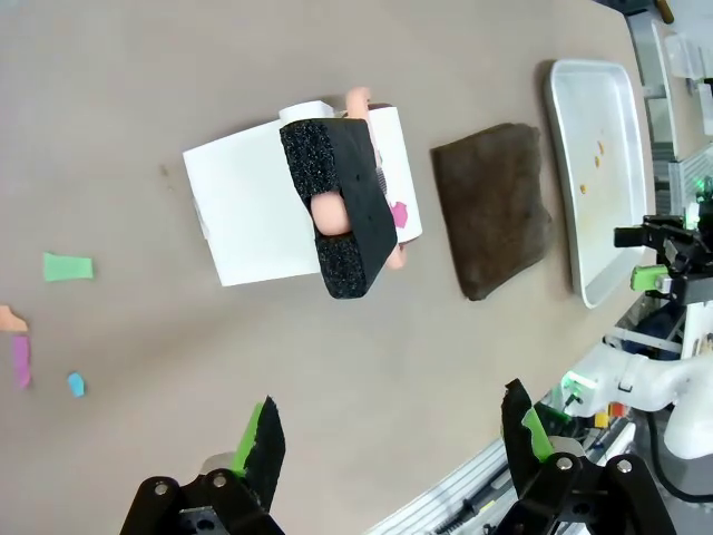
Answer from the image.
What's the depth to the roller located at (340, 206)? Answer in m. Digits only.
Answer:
0.170
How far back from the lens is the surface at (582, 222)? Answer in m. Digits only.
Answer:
0.534
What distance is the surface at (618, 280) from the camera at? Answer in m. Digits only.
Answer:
0.585
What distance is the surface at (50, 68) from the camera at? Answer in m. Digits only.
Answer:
0.199
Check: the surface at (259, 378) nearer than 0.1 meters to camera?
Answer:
No
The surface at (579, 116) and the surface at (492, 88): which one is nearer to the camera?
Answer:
surface at (492, 88)
